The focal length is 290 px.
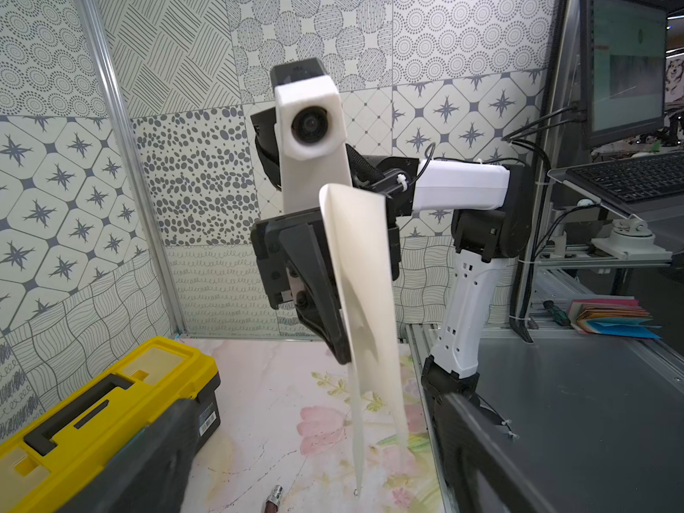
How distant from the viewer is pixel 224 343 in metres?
0.84

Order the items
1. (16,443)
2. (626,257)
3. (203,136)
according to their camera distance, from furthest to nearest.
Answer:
(626,257), (203,136), (16,443)

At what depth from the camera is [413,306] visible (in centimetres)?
87.0

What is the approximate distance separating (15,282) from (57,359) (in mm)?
172

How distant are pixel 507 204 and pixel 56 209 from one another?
0.84 m

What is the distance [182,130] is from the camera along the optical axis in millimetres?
720

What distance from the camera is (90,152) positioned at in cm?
64.2

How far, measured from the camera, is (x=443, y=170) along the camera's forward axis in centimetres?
35.1

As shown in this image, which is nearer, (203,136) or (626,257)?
(203,136)

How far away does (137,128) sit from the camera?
727 millimetres

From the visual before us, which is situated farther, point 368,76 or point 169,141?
point 169,141

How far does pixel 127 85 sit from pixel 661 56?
119.7 cm

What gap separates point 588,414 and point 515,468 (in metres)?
0.74

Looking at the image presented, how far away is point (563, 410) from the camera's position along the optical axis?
0.62 metres

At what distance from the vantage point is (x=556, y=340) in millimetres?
795

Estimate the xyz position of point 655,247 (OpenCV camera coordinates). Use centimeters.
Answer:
(111.0, -3.3, 113.2)

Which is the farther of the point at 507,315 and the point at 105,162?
the point at 507,315

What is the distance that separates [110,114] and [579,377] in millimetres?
1267

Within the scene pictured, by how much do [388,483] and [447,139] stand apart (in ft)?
2.19

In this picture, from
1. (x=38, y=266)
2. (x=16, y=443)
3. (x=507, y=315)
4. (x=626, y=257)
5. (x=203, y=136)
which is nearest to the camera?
(x=16, y=443)

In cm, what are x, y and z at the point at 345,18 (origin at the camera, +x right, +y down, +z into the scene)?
(0.5, -47.6, 60.9)

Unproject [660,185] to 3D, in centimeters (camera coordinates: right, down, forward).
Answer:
(60.3, -12.7, 60.4)

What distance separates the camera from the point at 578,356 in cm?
74.5
